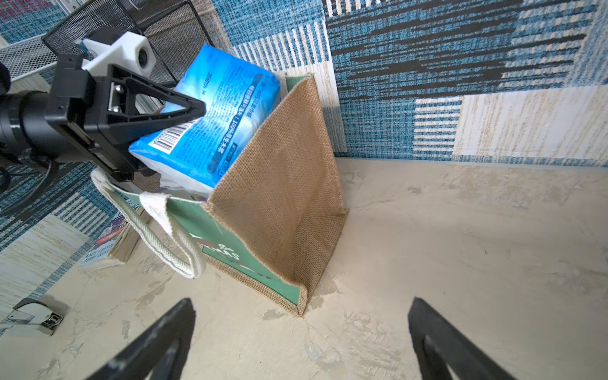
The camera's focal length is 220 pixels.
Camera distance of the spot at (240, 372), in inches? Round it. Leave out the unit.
11
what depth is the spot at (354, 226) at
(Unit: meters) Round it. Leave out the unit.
0.38
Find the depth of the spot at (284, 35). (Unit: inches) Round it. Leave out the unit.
16
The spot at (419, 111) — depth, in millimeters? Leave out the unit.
400
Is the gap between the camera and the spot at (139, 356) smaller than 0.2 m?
yes
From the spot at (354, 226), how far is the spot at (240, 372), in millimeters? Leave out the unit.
254
